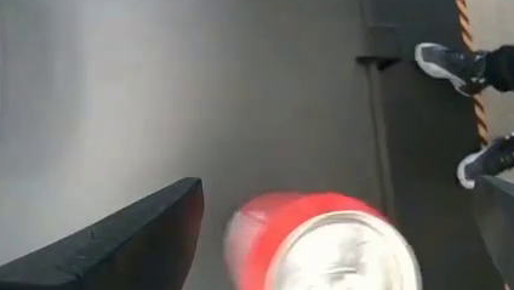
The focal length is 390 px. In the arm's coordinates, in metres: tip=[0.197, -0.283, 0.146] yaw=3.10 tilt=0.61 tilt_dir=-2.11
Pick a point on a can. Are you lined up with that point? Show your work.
Can: at (318, 255)
Spot straight below the gripper: (304, 197)
Error right in the picture ≈ 0.004 m
Error up in the picture ≈ -0.020 m
Picture right, in the arm's axes = (cos(yaw), sin(yaw)) = (cos(3.10), sin(3.10)) = (-0.999, 0.042)
Picture up, in the arm's axes = (-sin(yaw), cos(yaw)) = (-0.042, -0.999)
Move = error right * picture right + error up * picture up = 0.004 * (-0.999, 0.042) + (-0.020) * (-0.042, -0.999) = (-0.003, 0.020) m
Target = tip + move = (0.197, -0.283) + (-0.003, 0.020) = (0.194, -0.263) m
Length of the move = sqrt((-0.003)^2 + 0.020^2) = 0.02022 m
Lined up (within 0.02 m)? 0.02022 >= 0.02, so no
